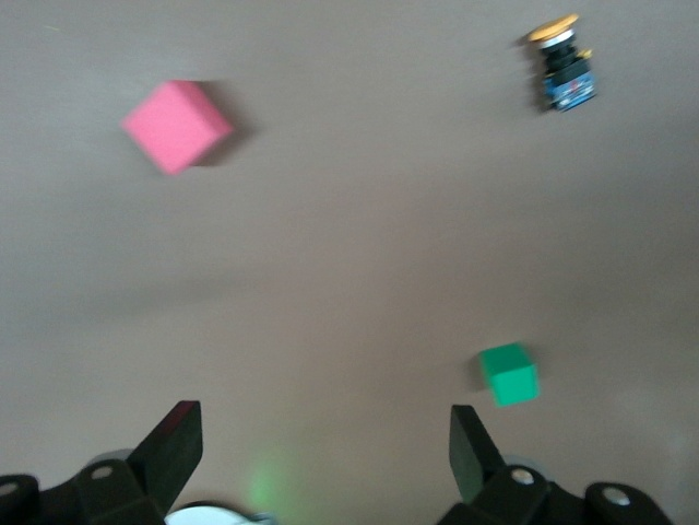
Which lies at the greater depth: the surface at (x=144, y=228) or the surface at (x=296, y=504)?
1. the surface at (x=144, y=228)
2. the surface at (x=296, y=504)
2
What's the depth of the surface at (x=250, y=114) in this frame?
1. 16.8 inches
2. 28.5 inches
1
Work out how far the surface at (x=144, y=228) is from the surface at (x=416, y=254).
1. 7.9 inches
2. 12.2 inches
2
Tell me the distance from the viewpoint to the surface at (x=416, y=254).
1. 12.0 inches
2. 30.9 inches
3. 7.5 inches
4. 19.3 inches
4
